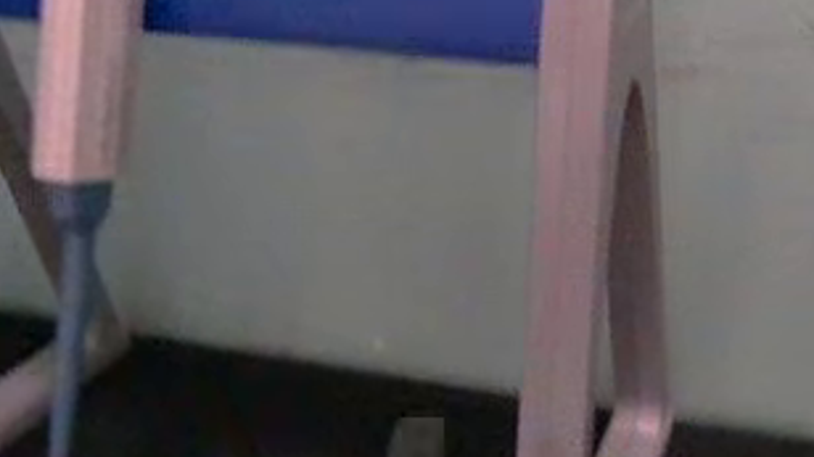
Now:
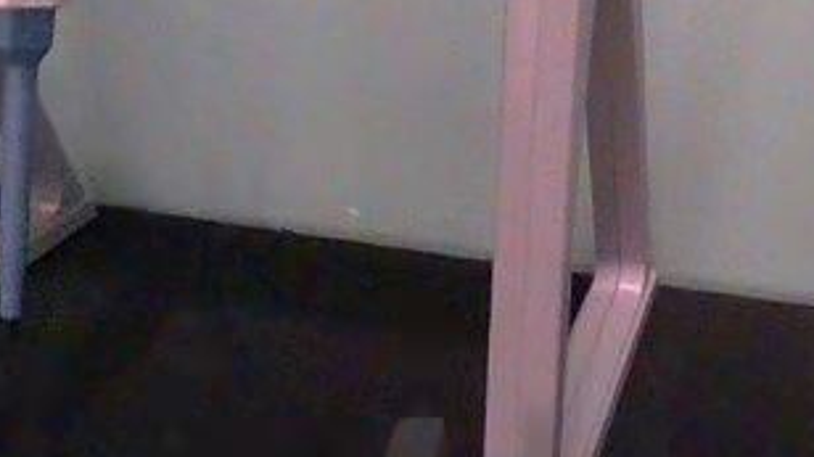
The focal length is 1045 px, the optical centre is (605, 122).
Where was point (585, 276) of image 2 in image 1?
[605, 411]
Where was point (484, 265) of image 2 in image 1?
[510, 398]
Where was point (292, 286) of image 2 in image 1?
[320, 422]
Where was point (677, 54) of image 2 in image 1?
[693, 201]
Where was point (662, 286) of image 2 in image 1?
[678, 424]
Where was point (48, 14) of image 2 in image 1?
[107, 185]
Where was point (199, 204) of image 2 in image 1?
[232, 337]
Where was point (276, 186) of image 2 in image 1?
[307, 321]
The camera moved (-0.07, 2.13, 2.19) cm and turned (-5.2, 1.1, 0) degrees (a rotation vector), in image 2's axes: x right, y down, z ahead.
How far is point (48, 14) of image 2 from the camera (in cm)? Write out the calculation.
Match in image 1: (107, 185)
Lens distortion: small
Corrected for the turn = (107, 185) rotated by (5.2, -1.1, 0) degrees = (83, 90)
Disparity in y = 90 - 14 = 76 px
Pixels from centre = 90 - 122 = -32 px
Depth = (focal length * move down - pixels from centre * move ahead) / disparity = (1045 * 2.13 - (-32) * 2.19) / 76 = (2225.85 - (-70.08)) / 76 = 2295.93 / 76 = 30.2 cm
